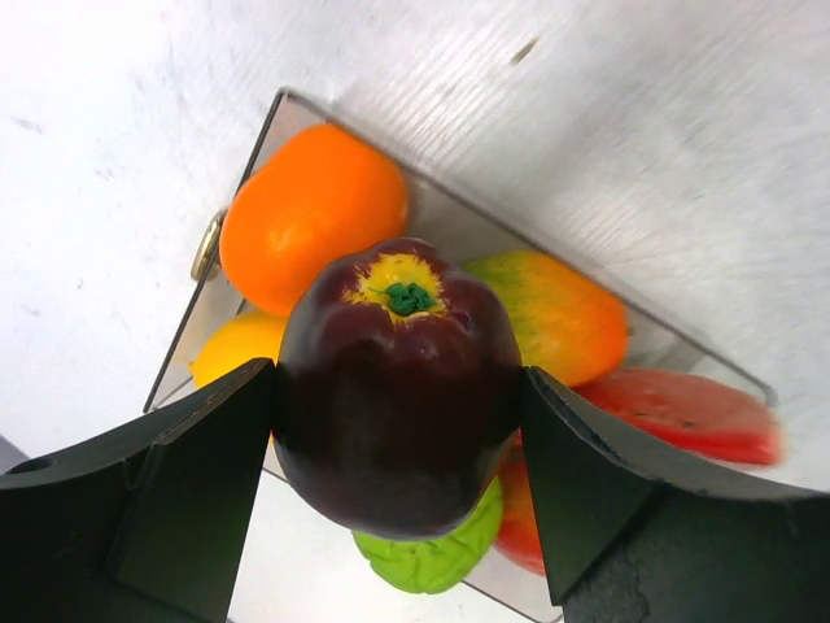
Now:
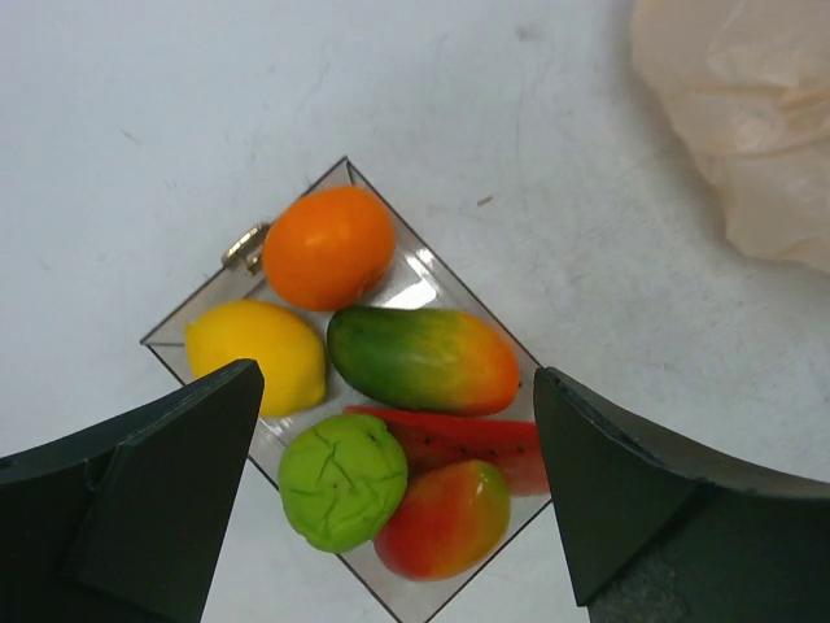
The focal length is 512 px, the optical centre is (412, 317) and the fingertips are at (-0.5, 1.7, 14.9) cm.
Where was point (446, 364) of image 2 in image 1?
[525, 350]
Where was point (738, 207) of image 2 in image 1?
out of view
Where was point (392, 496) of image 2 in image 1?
[486, 535]
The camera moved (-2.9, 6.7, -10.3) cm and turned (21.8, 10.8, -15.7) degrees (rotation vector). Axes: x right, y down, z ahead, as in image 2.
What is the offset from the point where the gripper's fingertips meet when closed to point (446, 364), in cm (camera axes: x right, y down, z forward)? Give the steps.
Match in image 1: (525, 350)
Lens distortion: small
Without the rotation = (525, 350) rotated by (-21.8, -10.8, 15.7) degrees = (391, 576)
Shift in y = 576 - 364 = 212 px
Pixels from centre = 576 - 317 = 259 px
Depth = (focal length * move down - pixels from centre * move ahead) / shift = (512 * 6.7 - 259 * (-10.3)) / 212 = (3430.4 - (-2667.7)) / 212 = 6098.1 / 212 = 28.8 cm
Right of the camera = (x - centre x) * depth / focal length = (446 - 412) * 28.8 / 512 = 1.9 cm
Down from the camera = (y - centre y) * depth / focal length = (364 - 317) * 28.8 / 512 = 2.6 cm
From the fingertips = (right, down, depth) - fingertips = (1.9, 2.6, 28.8) - (-0.5, 1.7, 14.9) = (2.4, 0.9, 13.9) cm
Between the fingers? no
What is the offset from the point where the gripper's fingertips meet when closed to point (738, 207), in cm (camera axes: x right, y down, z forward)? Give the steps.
Match in image 1: out of view, so can't triangulate
Depth ~ 29.4 cm
Right of the camera ~ 19.0 cm
Down from the camera ~ -6.4 cm
From the fingertips = (right, down, depth) - fingertips = (19.0, -6.4, 29.4) - (-0.5, 1.7, 14.9) = (19.5, -8.1, 14.5) cm
Between the fingers? no
